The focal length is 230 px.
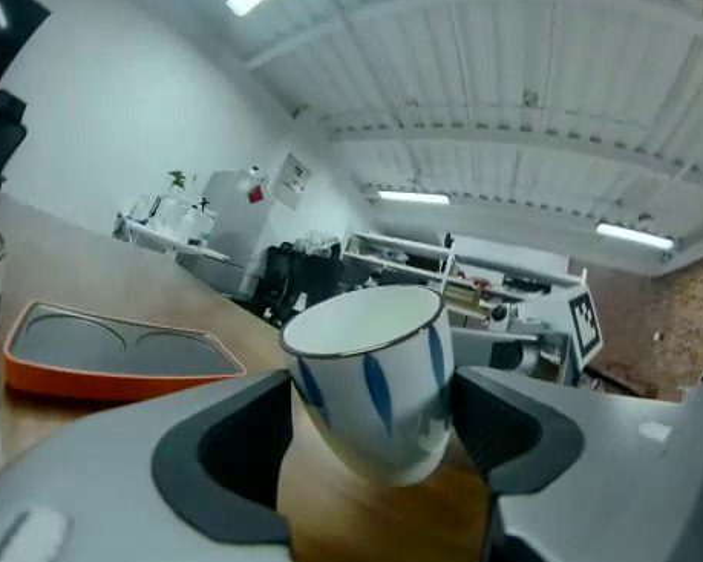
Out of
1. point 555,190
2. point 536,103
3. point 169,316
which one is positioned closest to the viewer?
point 169,316

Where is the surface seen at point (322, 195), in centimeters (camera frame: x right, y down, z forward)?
(-46.6, -132.7, 343.8)

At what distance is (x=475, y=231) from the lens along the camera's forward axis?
3816 mm

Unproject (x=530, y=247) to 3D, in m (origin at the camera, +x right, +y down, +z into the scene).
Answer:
(3.181, -0.556, 3.406)

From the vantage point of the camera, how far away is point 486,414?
0.063 meters

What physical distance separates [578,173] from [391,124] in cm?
238.4

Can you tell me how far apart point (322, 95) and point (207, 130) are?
147.1 centimetres

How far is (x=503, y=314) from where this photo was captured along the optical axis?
0.207m

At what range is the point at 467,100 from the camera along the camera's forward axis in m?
1.741

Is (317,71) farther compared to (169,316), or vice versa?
(317,71)

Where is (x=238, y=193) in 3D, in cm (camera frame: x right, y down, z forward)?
(-104.3, -77.6, 192.4)

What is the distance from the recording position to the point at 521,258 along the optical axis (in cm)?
367.4

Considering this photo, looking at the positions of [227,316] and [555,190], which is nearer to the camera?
[227,316]

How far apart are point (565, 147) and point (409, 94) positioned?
5.719 feet

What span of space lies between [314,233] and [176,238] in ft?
3.449

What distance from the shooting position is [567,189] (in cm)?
217.9

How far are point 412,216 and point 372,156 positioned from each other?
1.531m

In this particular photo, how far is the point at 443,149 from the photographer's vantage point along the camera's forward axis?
2.635m

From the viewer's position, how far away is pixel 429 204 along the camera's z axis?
166.56 inches

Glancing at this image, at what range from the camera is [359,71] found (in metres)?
1.879

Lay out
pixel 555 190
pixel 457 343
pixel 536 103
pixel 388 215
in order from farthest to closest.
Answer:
1. pixel 388 215
2. pixel 555 190
3. pixel 536 103
4. pixel 457 343

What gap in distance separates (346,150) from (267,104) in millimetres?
1474

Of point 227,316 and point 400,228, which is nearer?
point 227,316
